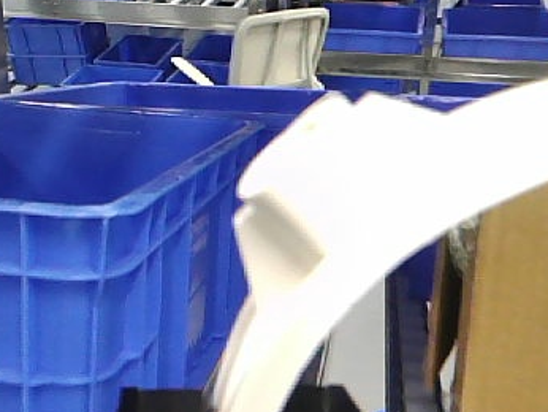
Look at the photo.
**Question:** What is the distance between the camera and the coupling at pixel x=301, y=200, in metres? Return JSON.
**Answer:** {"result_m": 0.098}

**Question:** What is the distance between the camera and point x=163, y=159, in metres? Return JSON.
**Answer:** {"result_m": 0.719}

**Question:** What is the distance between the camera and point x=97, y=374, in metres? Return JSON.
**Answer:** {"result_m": 0.358}

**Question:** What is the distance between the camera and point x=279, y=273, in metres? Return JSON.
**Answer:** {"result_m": 0.101}

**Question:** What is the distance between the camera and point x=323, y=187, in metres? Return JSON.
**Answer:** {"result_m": 0.098}

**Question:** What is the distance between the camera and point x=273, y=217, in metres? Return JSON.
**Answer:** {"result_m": 0.102}

